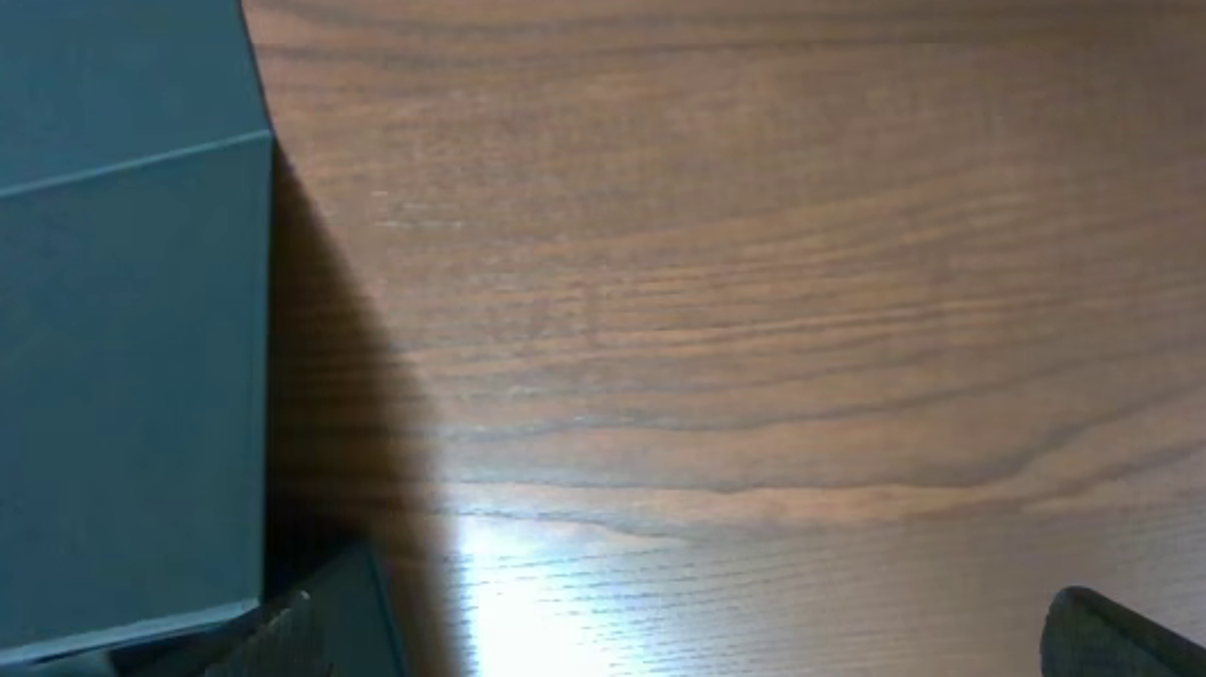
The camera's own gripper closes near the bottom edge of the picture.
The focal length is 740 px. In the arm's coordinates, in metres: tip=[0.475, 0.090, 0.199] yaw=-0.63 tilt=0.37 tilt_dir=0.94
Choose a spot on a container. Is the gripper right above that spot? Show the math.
Container: pixel (87, 313)
Spot straight below the gripper: (676, 435)
Gap right in the picture: about -0.218 m
Gap up in the picture: about 0.048 m
Picture right, in the arm's axes = (cos(yaw), sin(yaw)) = (cos(-0.63), sin(-0.63)) = (0.808, -0.589)
Picture up, in the arm's axes = (-sin(yaw), cos(yaw)) = (0.589, 0.808)
Move = gap right * picture right + gap up * picture up = -0.218 * (0.808, -0.589) + 0.048 * (0.589, 0.808) = (-0.148, 0.167) m
Target = tip + move = (0.475, 0.090) + (-0.148, 0.167) = (0.327, 0.257) m
Distance to move = sqrt((-0.148)^2 + 0.167^2) = 0.223 m
Lined up (within 0.02 m)? 0.223 >= 0.02, so no
